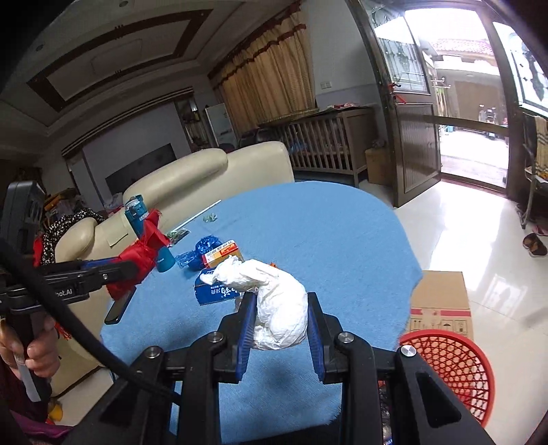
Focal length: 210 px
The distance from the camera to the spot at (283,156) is 1100 mm.
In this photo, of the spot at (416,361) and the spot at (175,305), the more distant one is the spot at (175,305).
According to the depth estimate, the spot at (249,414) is 192 mm from the camera.
